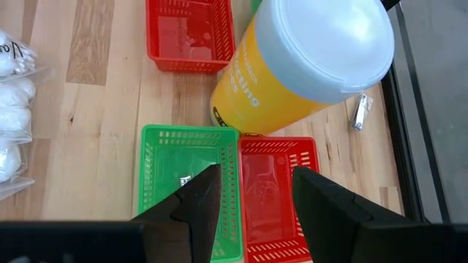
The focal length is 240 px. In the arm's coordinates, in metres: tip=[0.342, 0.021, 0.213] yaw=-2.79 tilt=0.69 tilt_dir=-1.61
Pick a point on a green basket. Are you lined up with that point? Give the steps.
Green basket: at (164, 168)
Where the gripper would land if it went straight down: (191, 188)
Error right in the picture ≈ -0.037 m
Error up in the picture ≈ 0.026 m
Picture right, in the arm's axes = (cos(yaw), sin(yaw)) = (cos(-2.79), sin(-2.79)) = (-0.939, -0.344)
Picture up, in the arm's axes = (-sin(yaw), cos(yaw)) = (0.344, -0.939)
Move = error right * picture right + error up * picture up = -0.037 * (-0.939, -0.344) + 0.026 * (0.344, -0.939) = (0.044, -0.012) m
Goal = tip + move = (0.342, 0.021) + (0.044, -0.012) = (0.386, 0.009) m
Length of the move = sqrt(0.044^2 + (-0.012)^2) = 0.046 m
Lined up (within 0.02 m)? 0.046 >= 0.02, so no
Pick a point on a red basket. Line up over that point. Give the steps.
Red basket: at (274, 193)
Where the gripper would land if it went straight down: (191, 188)
Error right in the picture ≈ 0.122 m
Error up in the picture ≈ -0.004 m
Picture right, in the arm's axes = (cos(yaw), sin(yaw)) = (cos(-2.79), sin(-2.79)) = (-0.939, -0.344)
Picture up, in the arm's axes = (-sin(yaw), cos(yaw)) = (0.344, -0.939)
Move = error right * picture right + error up * picture up = 0.122 * (-0.939, -0.344) + (-0.004) * (0.344, -0.939) = (-0.116, -0.038) m
Goal = tip + move = (0.342, 0.021) + (-0.116, -0.038) = (0.226, -0.017) m
Length of the move = sqrt((-0.116)^2 + (-0.038)^2) = 0.122 m
Lined up to begin with (within 0.02 m)? 0.122 >= 0.02, so no
